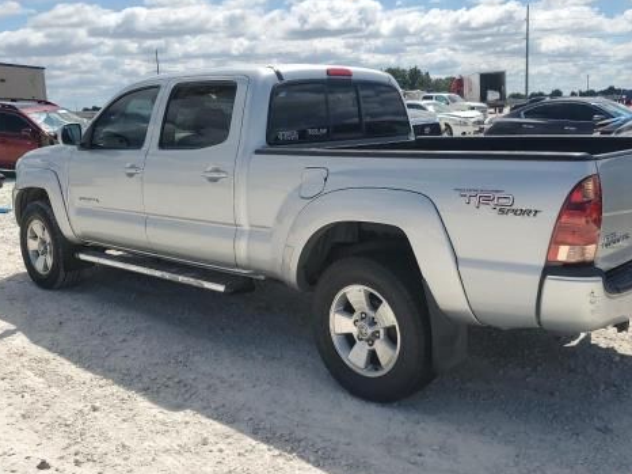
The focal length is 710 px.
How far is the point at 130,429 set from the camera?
3963mm

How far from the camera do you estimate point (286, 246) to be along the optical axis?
171 inches

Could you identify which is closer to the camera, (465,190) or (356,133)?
(465,190)

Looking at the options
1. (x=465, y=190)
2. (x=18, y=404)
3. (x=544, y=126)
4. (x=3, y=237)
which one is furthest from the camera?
(x=544, y=126)

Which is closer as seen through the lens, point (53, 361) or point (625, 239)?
point (625, 239)

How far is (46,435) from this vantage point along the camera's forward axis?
12.9 ft

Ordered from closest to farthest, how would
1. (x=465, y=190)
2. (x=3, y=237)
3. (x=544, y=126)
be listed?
(x=465, y=190) < (x=3, y=237) < (x=544, y=126)

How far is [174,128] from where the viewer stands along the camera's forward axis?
5.24m

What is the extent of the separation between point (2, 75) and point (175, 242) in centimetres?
3952

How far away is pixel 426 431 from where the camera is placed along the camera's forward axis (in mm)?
3779

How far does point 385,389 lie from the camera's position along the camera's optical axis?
3.97 m

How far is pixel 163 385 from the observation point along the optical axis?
4.55 m

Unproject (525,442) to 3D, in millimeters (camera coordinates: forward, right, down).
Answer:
(3629, 1075, 1050)

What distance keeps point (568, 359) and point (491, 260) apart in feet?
5.16

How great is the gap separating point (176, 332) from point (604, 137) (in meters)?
3.41

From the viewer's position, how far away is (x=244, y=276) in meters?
4.80

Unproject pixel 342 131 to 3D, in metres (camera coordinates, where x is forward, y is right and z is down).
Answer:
(5.20, 0.19, -0.77)

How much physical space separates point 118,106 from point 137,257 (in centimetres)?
123

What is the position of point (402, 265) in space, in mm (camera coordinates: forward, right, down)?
(3915, 475, 156)

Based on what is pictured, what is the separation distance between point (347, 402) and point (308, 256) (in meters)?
0.89

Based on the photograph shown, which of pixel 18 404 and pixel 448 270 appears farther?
pixel 18 404

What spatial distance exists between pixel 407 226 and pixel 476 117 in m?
24.7

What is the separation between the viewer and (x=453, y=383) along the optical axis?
435 cm
